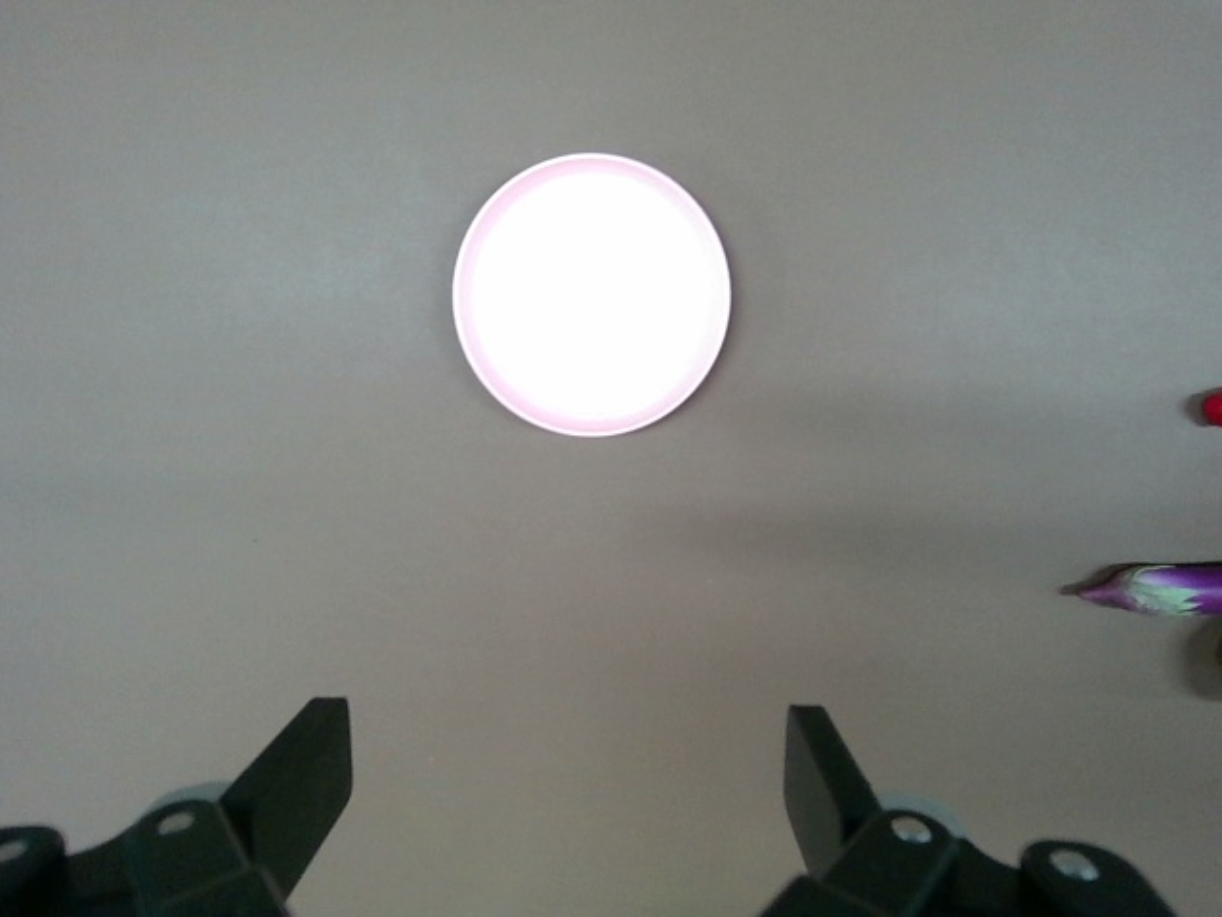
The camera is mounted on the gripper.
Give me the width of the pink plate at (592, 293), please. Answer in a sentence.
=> The breadth of the pink plate at (592, 293) is about 0.202 m.
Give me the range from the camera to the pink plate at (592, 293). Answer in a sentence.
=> From the viewpoint of this photo, the pink plate at (592, 293) is 0.548 m away.
